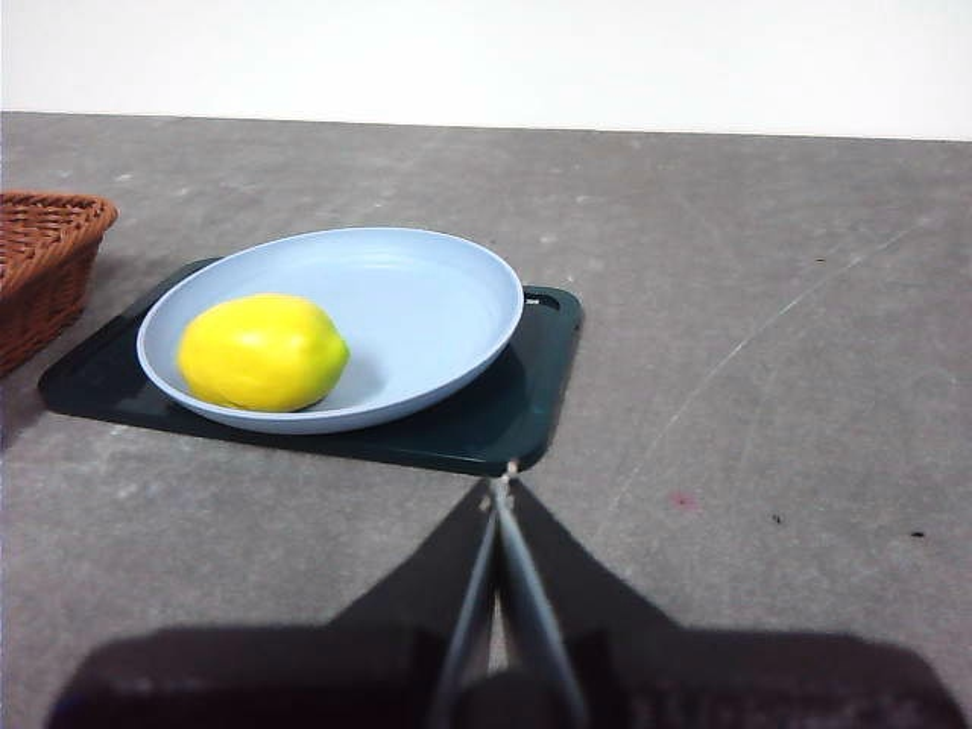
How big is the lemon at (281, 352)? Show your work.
True span: about 7.5 cm
Edges: (178, 352), (348, 352)
Apparent span = 348 - 178 = 170 px
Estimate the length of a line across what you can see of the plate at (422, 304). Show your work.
True span: about 18.9 cm
Edges: (139, 358), (522, 303)
Apparent span = sqrt((522 - 139)^2 + (358 - 303)^2) = 387 px
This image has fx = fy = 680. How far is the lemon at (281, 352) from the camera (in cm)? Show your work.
Distance from the camera = focal length * true span / apparent span = 680 * 7.5 / 170 = 30.0 cm
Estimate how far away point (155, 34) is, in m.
0.769
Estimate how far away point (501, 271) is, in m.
0.389
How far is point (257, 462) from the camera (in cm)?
31.4
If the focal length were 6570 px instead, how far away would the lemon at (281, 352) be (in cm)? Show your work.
Distance from the camera = focal length * true span / apparent span = 6570 * 7.5 / 170 = 289.9 cm
